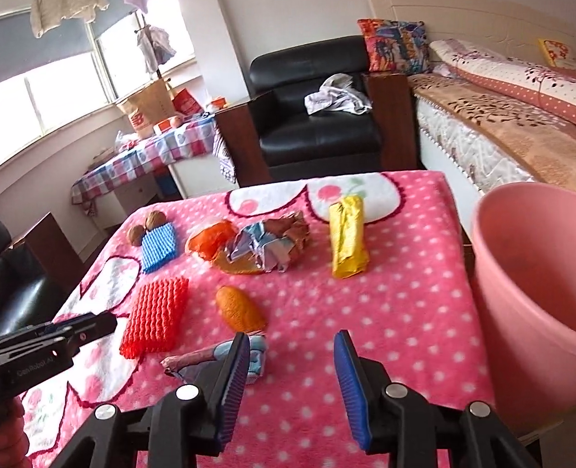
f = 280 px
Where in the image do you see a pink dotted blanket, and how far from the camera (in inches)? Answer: (388, 305), 8 in
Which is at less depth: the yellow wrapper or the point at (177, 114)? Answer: yellow wrapper
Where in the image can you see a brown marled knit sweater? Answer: no brown marled knit sweater in this image
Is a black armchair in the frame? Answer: yes
